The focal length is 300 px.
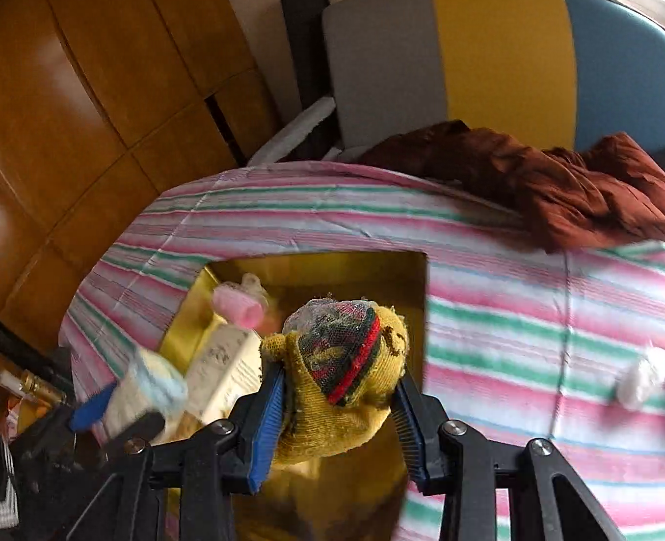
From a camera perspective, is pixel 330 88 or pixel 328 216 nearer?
pixel 328 216

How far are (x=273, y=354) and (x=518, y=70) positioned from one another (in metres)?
0.89

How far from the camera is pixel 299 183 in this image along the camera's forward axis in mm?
532

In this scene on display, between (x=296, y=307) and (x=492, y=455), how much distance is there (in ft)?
0.96

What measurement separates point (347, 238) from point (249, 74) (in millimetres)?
1228

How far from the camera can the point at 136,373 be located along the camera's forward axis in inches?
6.20

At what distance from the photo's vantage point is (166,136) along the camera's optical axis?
90.4 cm

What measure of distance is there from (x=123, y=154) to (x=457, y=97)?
1051 mm

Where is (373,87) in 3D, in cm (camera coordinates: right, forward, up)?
(12.7, 82.2, 57.9)

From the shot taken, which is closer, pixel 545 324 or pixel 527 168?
pixel 545 324

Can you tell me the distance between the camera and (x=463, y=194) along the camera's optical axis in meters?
0.37

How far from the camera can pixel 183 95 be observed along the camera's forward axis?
91.3 centimetres

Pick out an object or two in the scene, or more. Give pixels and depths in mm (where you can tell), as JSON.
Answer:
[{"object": "cream carton", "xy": [226, 368], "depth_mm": 246}, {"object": "beige sock", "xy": [147, 393], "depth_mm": 150}, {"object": "wooden wardrobe", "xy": [50, 93]}, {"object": "dark red cloth", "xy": [564, 182], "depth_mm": 266}]

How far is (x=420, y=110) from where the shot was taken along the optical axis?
2.609 feet

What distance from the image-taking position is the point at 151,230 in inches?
25.39

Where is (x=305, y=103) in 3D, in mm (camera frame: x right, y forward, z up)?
(-109, 1057, 659)

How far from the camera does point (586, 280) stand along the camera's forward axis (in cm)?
24.5

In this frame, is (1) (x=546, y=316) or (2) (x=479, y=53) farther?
(2) (x=479, y=53)
